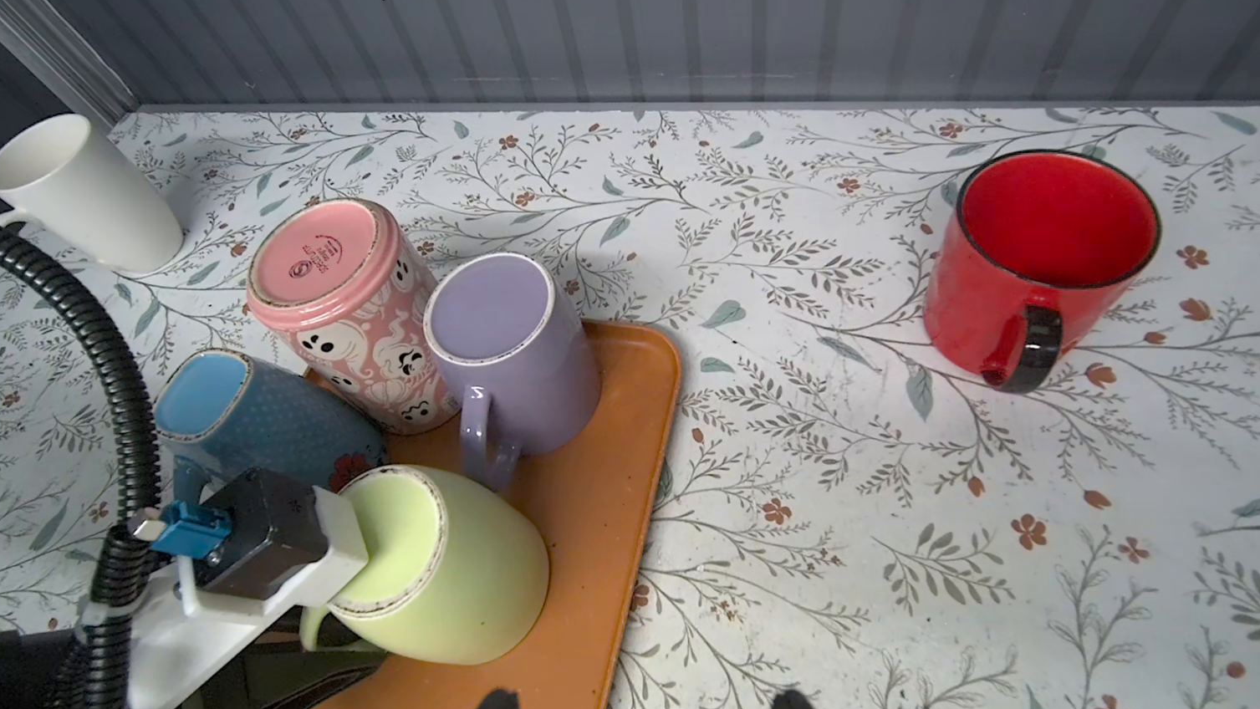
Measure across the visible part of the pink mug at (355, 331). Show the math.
Physical span: about 8.1 cm
Opposite edges: (316, 372), (423, 262)
Span in pixels = sqrt((423 - 316)^2 + (372 - 262)^2) = 153 px
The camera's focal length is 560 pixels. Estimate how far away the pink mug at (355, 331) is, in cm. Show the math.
Distance from the camera = focal length * physical span / span in pixels = 560 * 8.1 / 153 = 29.6 cm
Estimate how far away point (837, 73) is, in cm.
47.9
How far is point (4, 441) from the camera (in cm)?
43.6
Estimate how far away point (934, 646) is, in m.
0.274
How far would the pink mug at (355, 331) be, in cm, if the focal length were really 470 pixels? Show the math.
Distance from the camera = focal length * physical span / span in pixels = 470 * 8.1 / 153 = 24.9 cm
